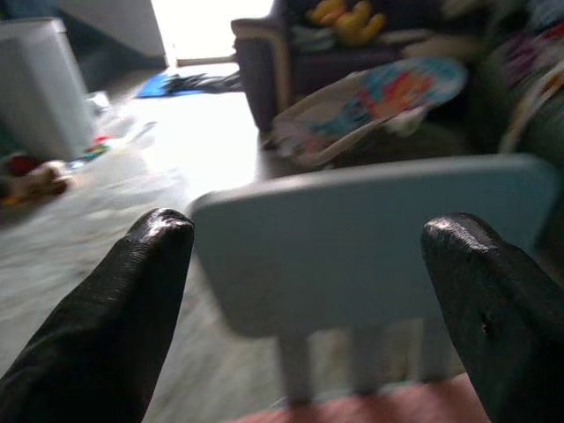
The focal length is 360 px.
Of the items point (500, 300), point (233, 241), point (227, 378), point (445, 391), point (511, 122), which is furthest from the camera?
point (511, 122)

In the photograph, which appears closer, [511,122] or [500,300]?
[500,300]

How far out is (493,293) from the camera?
0.070 metres

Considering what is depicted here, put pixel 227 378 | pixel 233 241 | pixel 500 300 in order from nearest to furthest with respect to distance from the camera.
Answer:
1. pixel 500 300
2. pixel 233 241
3. pixel 227 378

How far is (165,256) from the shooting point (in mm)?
83

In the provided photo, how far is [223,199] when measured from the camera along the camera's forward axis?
0.331 metres

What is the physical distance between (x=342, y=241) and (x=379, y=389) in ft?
0.762

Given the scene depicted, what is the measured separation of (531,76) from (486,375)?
3.868 ft

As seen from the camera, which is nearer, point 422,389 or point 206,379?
point 422,389

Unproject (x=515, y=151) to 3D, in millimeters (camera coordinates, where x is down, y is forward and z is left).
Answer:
(-167, 1009, -650)

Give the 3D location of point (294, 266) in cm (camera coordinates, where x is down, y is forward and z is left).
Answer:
(5.6, 35.9, -0.9)

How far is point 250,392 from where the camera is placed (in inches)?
31.89

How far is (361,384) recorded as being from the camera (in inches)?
17.87

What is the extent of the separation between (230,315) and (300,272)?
0.092m

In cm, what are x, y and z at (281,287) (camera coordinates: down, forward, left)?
(8.0, 37.0, 0.4)

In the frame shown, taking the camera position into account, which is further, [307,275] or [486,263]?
[307,275]

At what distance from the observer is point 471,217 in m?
0.104

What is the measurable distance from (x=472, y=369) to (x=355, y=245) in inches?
10.73

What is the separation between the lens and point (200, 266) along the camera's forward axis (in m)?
0.352

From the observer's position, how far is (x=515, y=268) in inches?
2.83

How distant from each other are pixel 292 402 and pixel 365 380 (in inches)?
3.82

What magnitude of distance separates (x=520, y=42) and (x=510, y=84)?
0.141 metres

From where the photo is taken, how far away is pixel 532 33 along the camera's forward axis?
1.046 m
